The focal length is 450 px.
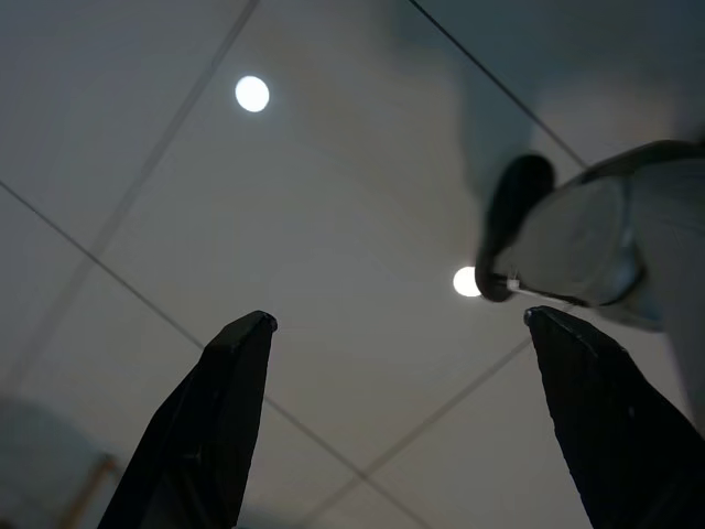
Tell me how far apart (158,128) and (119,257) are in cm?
21.4

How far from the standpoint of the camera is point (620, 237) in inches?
8.87

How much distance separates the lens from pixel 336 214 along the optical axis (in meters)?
0.63

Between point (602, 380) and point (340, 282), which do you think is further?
point (340, 282)

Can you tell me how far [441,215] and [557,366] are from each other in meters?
0.53

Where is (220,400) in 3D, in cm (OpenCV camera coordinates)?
(-2.3, 2.3, 7.6)

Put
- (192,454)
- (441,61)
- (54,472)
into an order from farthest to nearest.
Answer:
(54,472) > (441,61) > (192,454)

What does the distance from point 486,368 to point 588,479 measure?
2.047 feet

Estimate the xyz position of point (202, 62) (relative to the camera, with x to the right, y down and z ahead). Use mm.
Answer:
(-207, -266, 595)

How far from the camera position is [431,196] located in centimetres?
61.0

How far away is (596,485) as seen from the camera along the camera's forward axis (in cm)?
8.0

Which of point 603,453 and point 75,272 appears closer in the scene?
point 603,453

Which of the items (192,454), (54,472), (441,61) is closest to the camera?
(192,454)

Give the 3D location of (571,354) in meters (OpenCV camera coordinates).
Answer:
(0.043, 0.019, 0.090)

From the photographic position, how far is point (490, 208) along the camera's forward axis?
60.0cm

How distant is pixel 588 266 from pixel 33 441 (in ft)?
3.38

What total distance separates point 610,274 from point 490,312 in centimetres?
42.7

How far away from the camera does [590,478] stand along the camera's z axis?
81mm

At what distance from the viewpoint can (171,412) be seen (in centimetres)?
7.3

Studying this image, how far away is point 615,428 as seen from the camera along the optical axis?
0.243 ft

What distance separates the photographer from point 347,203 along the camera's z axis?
626 mm

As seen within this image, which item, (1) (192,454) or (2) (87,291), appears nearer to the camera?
(1) (192,454)

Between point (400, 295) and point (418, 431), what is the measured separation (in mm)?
235
